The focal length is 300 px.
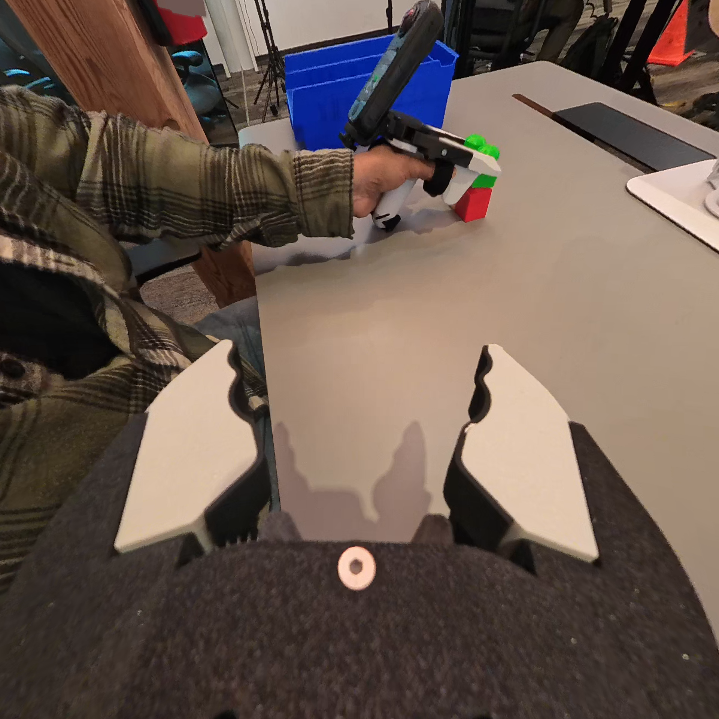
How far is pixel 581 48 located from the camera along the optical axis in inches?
76.27

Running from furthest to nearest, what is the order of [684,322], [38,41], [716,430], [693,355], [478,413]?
[38,41] > [684,322] > [693,355] > [716,430] > [478,413]

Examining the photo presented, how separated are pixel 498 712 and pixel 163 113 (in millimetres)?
941

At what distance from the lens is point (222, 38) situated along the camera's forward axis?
3.479 m

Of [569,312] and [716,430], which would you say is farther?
[569,312]

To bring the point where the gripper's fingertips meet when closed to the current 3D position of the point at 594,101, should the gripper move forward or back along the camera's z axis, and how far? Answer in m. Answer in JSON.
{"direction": "forward", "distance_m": 0.441}

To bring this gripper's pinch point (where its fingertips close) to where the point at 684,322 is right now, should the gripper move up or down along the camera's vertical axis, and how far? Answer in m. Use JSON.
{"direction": "up", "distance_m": 0.028}

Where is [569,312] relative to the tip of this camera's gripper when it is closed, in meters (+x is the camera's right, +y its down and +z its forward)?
(0.222, -0.041, 0.175)

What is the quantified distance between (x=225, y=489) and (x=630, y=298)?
0.417m

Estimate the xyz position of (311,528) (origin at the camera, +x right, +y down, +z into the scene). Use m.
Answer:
(-0.037, 0.130, 0.231)

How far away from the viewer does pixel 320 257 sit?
1.343 ft

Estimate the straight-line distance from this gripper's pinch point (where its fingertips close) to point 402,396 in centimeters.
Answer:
15.3

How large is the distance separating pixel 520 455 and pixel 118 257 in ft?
1.372

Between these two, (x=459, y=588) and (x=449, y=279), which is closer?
(x=459, y=588)

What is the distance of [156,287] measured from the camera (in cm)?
157.5

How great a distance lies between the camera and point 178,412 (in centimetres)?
8.4

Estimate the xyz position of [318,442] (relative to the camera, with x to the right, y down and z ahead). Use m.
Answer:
(-0.036, 0.073, 0.268)

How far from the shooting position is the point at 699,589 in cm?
19.0

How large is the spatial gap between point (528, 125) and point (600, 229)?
320 millimetres

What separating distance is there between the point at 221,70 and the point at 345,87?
4.754 meters

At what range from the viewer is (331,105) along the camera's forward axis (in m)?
0.514

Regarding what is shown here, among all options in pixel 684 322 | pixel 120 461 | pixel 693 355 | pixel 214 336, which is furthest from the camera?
pixel 214 336

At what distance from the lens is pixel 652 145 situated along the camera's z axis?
47.8 centimetres

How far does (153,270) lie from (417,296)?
0.461 metres

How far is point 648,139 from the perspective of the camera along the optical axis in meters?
0.490

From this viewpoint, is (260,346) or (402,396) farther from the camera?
(260,346)

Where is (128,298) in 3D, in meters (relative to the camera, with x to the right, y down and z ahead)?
(-0.259, -0.068, 0.337)
